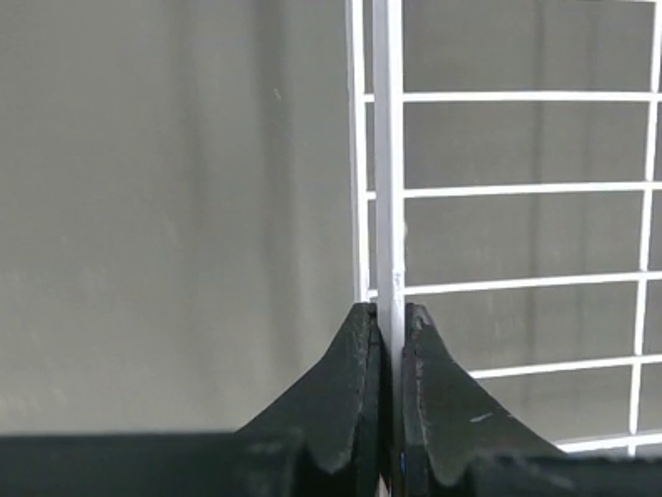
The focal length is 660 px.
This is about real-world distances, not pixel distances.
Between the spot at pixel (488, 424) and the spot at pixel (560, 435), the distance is 18 centimetres.
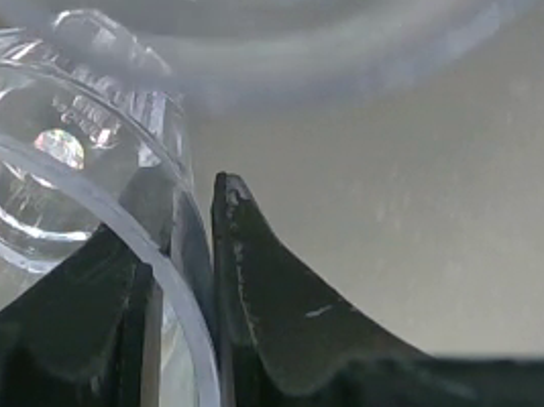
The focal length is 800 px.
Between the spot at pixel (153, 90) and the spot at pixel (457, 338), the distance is 10 centimetres.
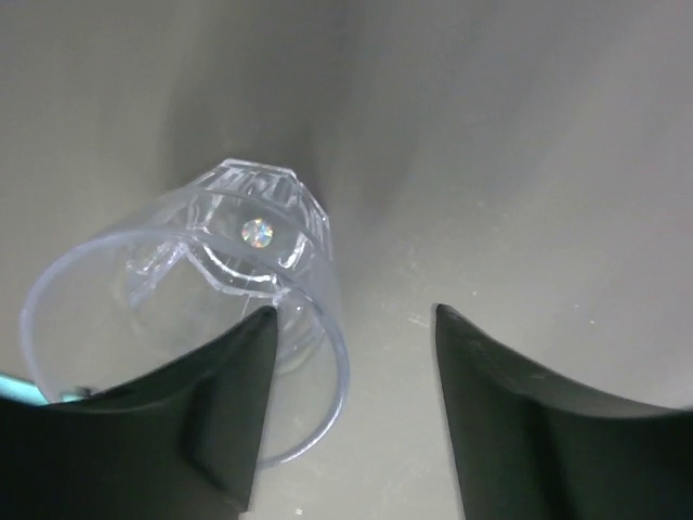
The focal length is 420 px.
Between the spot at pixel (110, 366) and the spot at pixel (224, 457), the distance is 17 centimetres.
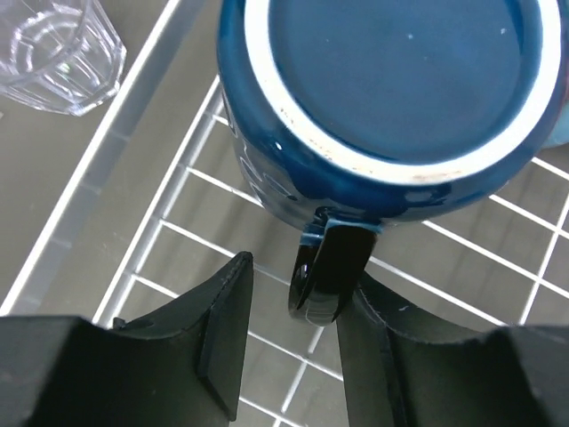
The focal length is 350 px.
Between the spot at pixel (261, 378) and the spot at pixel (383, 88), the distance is 17 centimetres.
